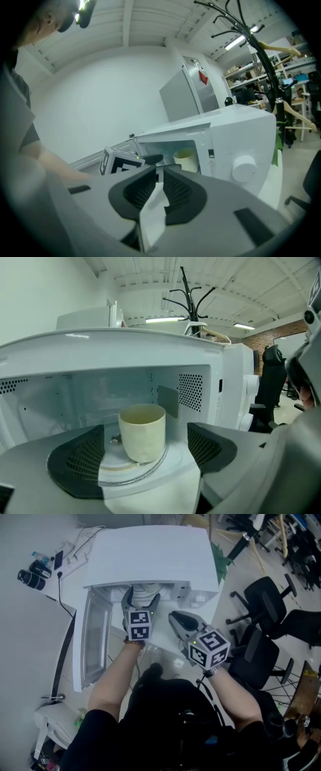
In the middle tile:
Which one is closer up, the microwave @ (x=106, y=345) or pixel (x=177, y=312)? Use a full sentence.
The microwave @ (x=106, y=345) and pixel (x=177, y=312) differ in depth, and the closer of them is the microwave @ (x=106, y=345).
Which one is closer up, pixel (x=213, y=303) or pixel (x=173, y=405)? Use a full sentence.
Pixel (x=213, y=303) and pixel (x=173, y=405) differ in depth, and the closer of them is pixel (x=173, y=405).
Which one is closer up, pixel (x=229, y=330) or pixel (x=132, y=411)? Use a full sentence.
Pixel (x=229, y=330) and pixel (x=132, y=411) differ in depth, and the closer of them is pixel (x=132, y=411).
Which one is closer up, pixel (x=189, y=410) or pixel (x=162, y=314)? Use a full sentence.
Pixel (x=189, y=410) and pixel (x=162, y=314) differ in depth, and the closer of them is pixel (x=189, y=410).
